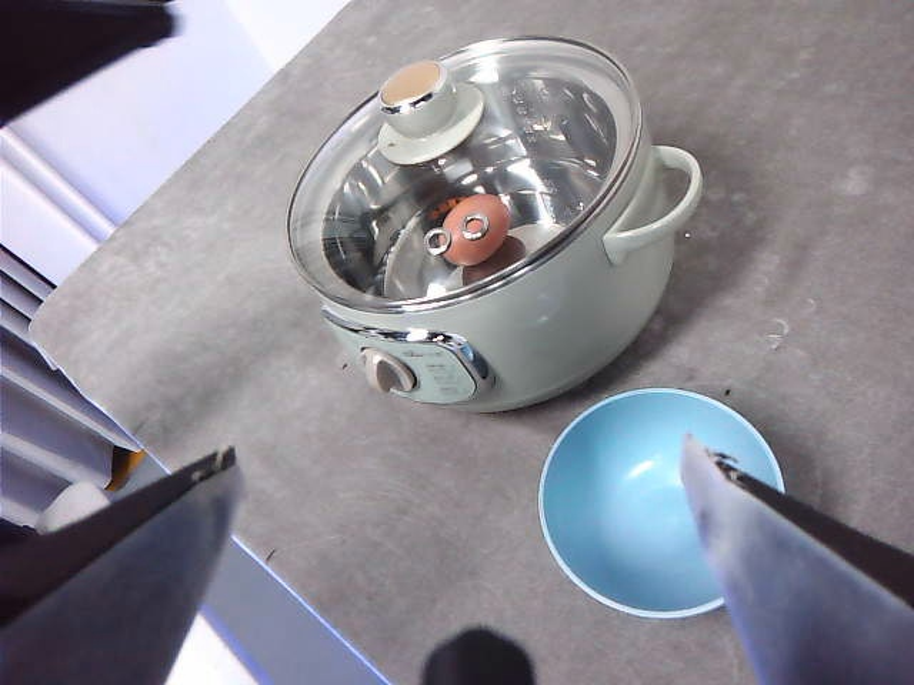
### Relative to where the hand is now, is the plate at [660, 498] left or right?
Right

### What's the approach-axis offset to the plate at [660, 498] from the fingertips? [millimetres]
About 193 millimetres

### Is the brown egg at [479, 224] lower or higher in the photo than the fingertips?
Higher

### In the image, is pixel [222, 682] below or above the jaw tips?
Below

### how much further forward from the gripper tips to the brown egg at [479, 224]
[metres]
About 0.326 metres

